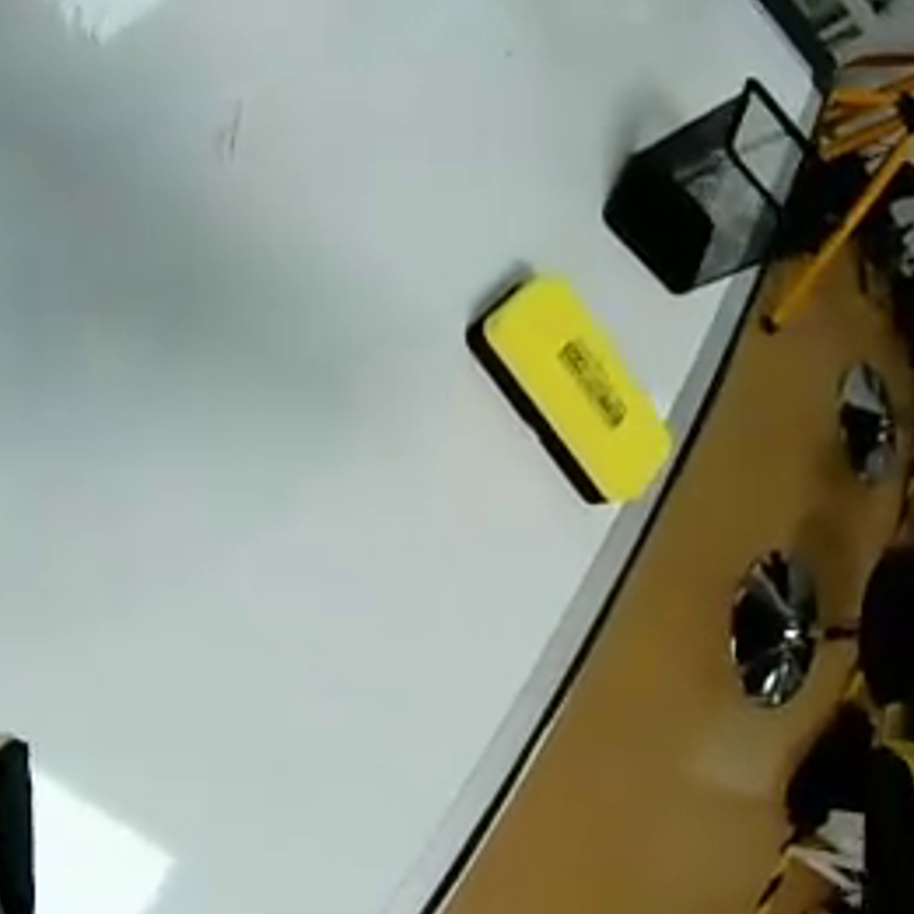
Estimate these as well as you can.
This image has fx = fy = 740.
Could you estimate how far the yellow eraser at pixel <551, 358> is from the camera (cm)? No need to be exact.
Somewhere near 33 cm.
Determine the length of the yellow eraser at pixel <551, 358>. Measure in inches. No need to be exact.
Maybe 4 in.
